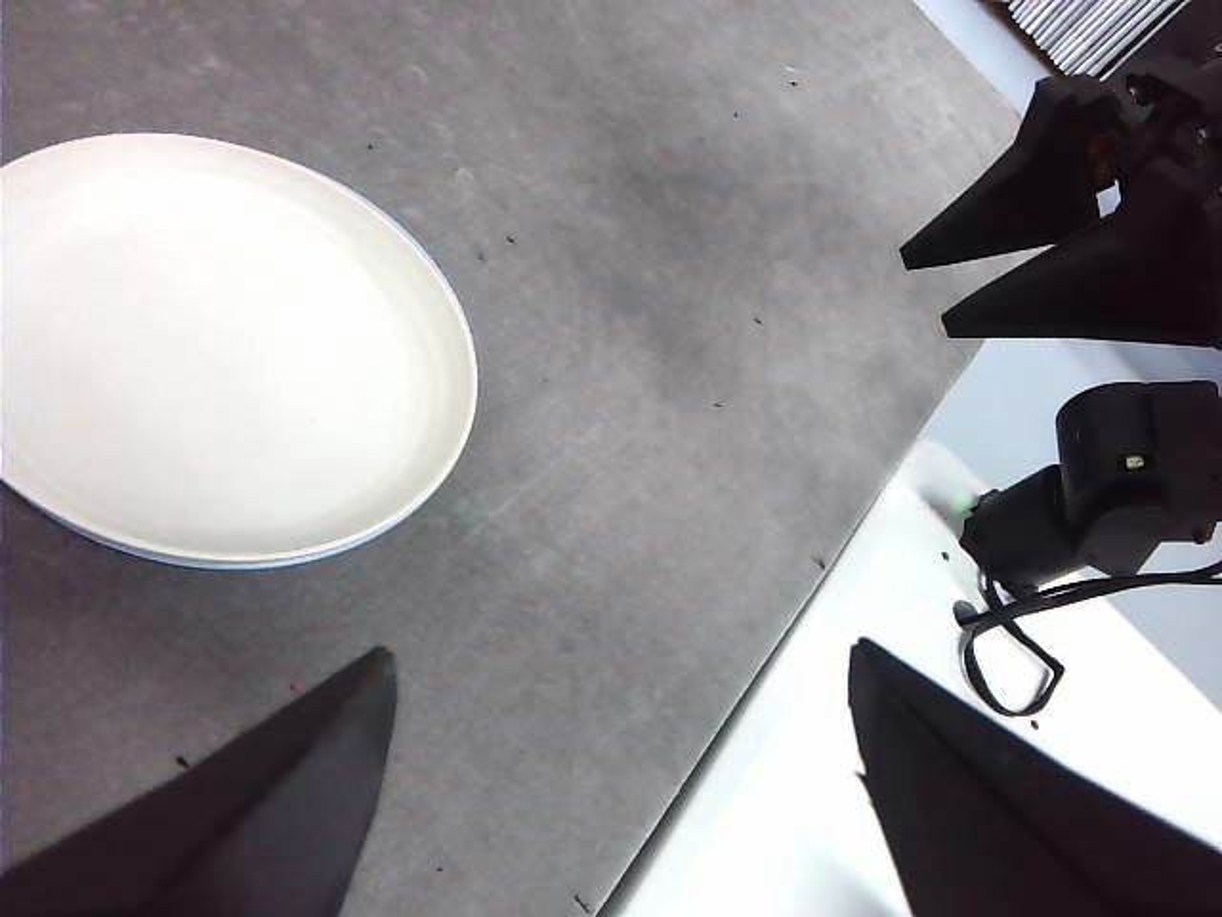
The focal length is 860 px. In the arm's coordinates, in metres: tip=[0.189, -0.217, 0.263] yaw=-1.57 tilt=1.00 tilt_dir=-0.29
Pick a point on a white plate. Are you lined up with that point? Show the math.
White plate: at (239, 390)
Where the gripper would land if lowered straight down: (354, 890)
Error right in the picture ≈ -0.081 m
Error up in the picture ≈ 0.180 m
Picture right, in the arm's axes = (cos(yaw), sin(yaw)) = (cos(-1.57), sin(-1.57)) = (0.001, -1.000)
Picture up, in the arm's axes = (-sin(yaw), cos(yaw)) = (1.000, 0.001)
Move = error right · picture right + error up · picture up = -0.081 · (0.001, -1.000) + 0.180 · (1.000, 0.001) = (0.180, 0.081) m
Target = tip + move = (0.189, -0.217) + (0.180, 0.081) = (0.369, -0.136) m
Distance to move = √(0.180² + 0.081²) = 0.197 m
Lined up (within 0.02 m)? 0.197 ≥ 0.02, so no
